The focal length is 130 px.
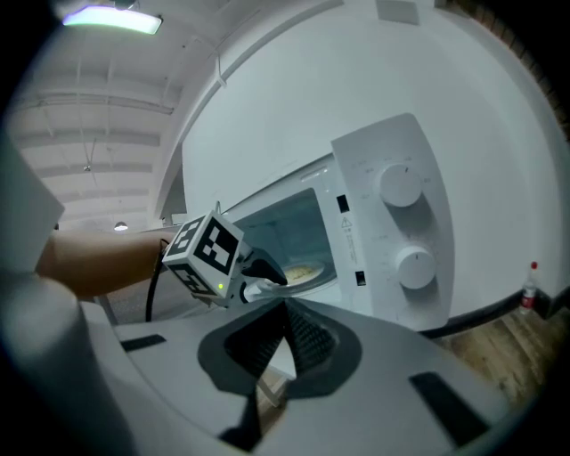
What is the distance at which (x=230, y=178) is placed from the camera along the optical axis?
2.772 ft

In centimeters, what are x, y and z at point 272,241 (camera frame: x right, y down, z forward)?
(-4.8, 5.5, 54.7)

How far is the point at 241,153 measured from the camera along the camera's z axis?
75.9 centimetres

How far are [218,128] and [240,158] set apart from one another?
1.581 ft

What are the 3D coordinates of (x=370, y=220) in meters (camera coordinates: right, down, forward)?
(0.087, -0.008, 0.122)

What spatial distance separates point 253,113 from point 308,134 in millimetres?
455

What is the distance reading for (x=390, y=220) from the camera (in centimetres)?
11.1

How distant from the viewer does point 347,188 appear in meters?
0.130

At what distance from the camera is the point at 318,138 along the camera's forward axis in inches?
19.39

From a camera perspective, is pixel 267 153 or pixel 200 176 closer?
pixel 267 153

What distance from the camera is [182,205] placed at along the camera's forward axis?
3968mm

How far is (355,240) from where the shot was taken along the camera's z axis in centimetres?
16.2

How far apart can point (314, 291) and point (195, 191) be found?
1.459m

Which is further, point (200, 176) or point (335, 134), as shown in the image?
point (200, 176)

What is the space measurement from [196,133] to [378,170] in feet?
5.901

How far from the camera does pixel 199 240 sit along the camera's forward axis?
0.122m

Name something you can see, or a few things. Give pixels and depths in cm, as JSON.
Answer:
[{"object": "knobs", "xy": [402, 187], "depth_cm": 8.7}]

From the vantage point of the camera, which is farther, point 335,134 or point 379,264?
point 335,134
